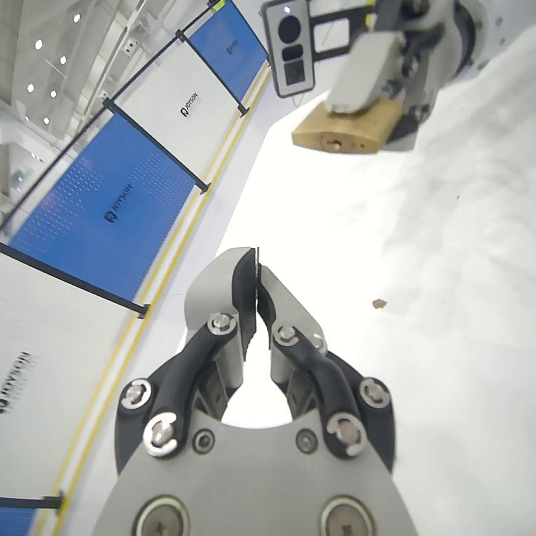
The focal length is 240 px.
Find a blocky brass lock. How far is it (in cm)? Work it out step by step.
Pixel: (345, 133)
Edges: (296, 127), (393, 127)
Size in pixels = 393 - 296 = 97 px
Physical size: about 4.4 cm
Distance from the camera = focal length * physical size / size in pixels = 240 * 4.4 / 97 = 10.9 cm
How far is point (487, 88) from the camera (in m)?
0.296
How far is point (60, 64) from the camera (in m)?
3.238
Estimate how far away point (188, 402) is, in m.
0.065
